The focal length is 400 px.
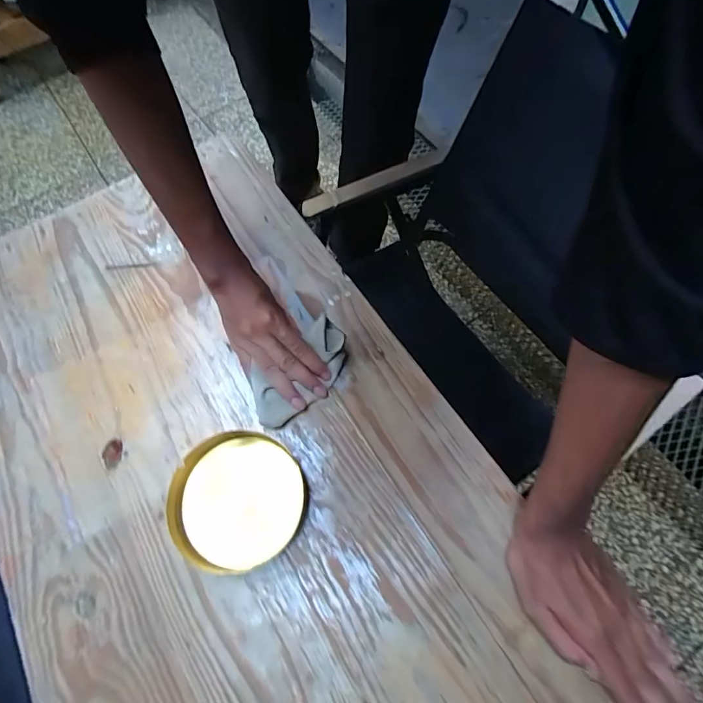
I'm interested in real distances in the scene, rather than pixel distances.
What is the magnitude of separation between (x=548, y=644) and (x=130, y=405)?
19.83 inches

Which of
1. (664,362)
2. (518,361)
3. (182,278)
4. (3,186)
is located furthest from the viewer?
(3,186)

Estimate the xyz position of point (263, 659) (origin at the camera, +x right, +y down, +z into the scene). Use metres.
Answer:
(-0.083, 0.292, 0.375)

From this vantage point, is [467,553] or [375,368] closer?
[467,553]

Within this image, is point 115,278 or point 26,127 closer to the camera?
point 115,278

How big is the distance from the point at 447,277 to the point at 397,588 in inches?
35.92

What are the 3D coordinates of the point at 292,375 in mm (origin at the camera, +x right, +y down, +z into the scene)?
(-68, 27, 462)

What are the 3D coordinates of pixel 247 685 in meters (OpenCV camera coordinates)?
(-0.097, 0.311, 0.368)

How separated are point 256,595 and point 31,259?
557 millimetres

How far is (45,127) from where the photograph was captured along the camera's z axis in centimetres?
145.8

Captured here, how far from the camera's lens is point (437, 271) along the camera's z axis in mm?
1165

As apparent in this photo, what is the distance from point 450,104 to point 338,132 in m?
0.684

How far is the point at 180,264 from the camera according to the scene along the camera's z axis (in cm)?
57.1

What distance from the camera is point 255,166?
25.48 inches

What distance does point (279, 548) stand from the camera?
15.99 inches

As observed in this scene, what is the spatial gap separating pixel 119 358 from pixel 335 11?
1546 mm

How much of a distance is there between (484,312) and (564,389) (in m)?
0.826

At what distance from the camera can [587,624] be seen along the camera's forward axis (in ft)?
1.111

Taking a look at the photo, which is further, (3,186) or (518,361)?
(3,186)

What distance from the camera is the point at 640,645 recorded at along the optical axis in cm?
35.1

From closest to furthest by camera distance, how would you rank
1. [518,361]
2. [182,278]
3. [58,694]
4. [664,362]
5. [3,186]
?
1. [664,362]
2. [58,694]
3. [182,278]
4. [518,361]
5. [3,186]

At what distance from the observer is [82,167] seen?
54.52 inches

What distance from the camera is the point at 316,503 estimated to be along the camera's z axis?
1.417 ft
